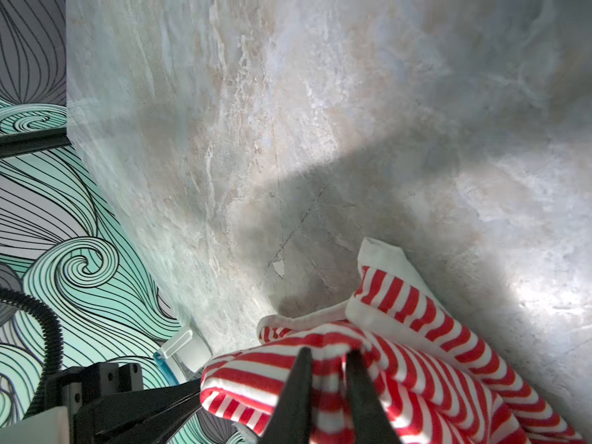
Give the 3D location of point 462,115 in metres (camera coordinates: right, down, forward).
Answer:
(0.062, -0.037, 0.086)

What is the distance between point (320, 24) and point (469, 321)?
5.99 inches

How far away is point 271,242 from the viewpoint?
0.22 m

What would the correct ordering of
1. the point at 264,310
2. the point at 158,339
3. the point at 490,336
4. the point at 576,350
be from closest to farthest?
1. the point at 576,350
2. the point at 490,336
3. the point at 264,310
4. the point at 158,339

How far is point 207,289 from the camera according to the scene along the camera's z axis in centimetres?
40.2

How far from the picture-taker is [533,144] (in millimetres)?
75

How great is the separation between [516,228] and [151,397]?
250 mm

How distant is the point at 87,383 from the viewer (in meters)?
0.22

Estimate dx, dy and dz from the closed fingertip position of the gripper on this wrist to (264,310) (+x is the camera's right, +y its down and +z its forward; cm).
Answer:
(-4.4, 4.3, 19.2)

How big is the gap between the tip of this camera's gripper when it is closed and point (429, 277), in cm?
7.0

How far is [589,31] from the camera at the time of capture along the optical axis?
5.8 centimetres

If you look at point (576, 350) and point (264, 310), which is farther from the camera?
point (264, 310)

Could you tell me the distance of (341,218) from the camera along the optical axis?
0.491 feet

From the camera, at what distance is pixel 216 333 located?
47.6 cm

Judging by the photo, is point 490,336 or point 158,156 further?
point 158,156

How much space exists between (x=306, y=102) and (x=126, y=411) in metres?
0.23

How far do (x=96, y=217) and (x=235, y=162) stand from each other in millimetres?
620

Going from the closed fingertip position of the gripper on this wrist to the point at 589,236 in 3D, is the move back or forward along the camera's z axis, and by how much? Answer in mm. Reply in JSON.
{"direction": "back", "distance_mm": 21}

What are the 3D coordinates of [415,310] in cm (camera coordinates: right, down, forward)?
(5.8, 4.0, 11.4)

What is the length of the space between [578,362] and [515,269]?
4.6 centimetres

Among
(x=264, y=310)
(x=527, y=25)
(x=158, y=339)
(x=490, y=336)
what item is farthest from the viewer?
(x=158, y=339)

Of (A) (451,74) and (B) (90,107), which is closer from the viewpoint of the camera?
(A) (451,74)

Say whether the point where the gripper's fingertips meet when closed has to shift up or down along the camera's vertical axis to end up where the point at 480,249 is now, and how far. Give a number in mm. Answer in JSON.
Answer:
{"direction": "up", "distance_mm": 38}

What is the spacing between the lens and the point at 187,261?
40.5 cm

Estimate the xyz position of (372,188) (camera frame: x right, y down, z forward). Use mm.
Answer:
(41, -16, 126)

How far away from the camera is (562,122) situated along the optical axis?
0.223 feet

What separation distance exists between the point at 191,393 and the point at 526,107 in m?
0.26
